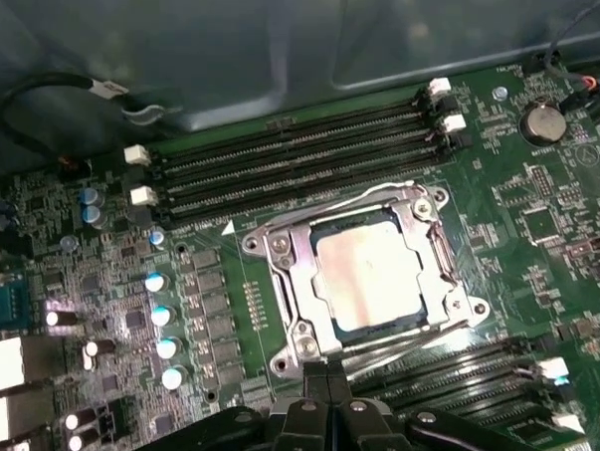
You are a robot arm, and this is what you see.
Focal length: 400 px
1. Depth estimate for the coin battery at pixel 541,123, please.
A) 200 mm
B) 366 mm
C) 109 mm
A
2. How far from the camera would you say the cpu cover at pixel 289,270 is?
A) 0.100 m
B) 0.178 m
B
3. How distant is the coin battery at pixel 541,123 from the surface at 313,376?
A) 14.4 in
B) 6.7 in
B
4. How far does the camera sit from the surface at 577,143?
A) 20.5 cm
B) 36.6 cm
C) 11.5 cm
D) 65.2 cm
A
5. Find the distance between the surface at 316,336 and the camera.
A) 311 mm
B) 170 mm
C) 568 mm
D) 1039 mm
B
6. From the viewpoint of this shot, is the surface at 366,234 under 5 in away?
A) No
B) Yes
A
